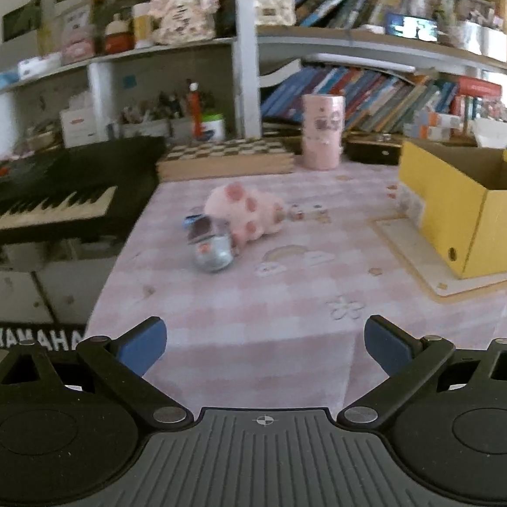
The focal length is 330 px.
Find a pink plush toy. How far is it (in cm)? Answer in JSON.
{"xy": [254, 212], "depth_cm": 40.4}
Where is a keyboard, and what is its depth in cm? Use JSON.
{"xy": [91, 190], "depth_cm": 59.7}
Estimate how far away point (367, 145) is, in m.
0.72
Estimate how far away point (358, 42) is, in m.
0.78
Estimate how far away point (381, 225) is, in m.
0.47
